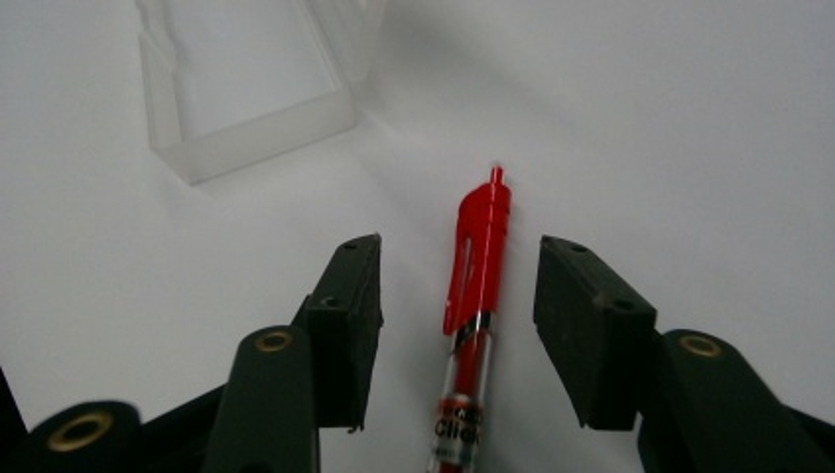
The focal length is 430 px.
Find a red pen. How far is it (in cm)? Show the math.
Position in the image: (485, 203)
Edges: (446, 317), (493, 323)
Size in pixels = √((493 − 446)² + (323 − 317)²) = 47 px
Actual size ≈ 1.4 cm
Depth = focal length × actual size ÷ size in pixels = 430 × 1.4 ÷ 47 = 12.8 cm
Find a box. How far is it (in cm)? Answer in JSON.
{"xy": [253, 64], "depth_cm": 19.4}
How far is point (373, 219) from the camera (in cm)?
14.7
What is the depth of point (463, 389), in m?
0.109
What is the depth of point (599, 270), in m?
0.080
